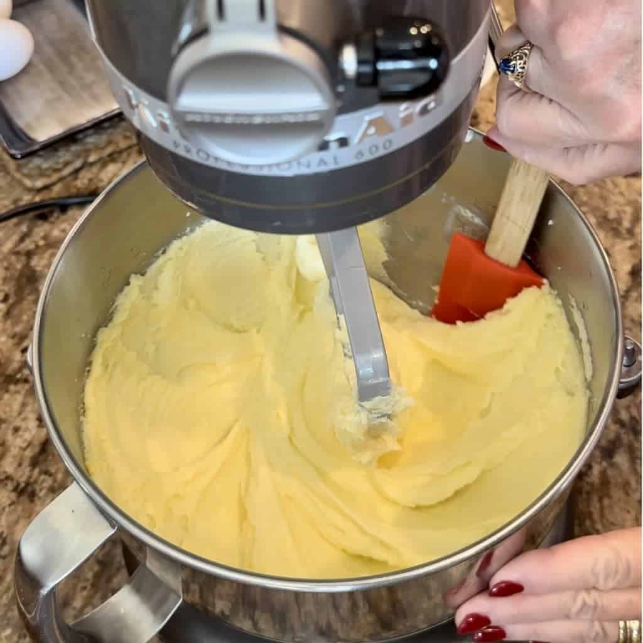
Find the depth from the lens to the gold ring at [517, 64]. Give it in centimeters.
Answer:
approx. 40.6 cm
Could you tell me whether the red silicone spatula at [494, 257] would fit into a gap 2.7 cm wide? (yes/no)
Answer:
no
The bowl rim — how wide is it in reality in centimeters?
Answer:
approx. 19.8 cm
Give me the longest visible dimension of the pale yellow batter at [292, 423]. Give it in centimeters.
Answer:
approx. 23.5 cm
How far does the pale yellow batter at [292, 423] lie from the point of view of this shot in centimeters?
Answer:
approx. 54.7 cm
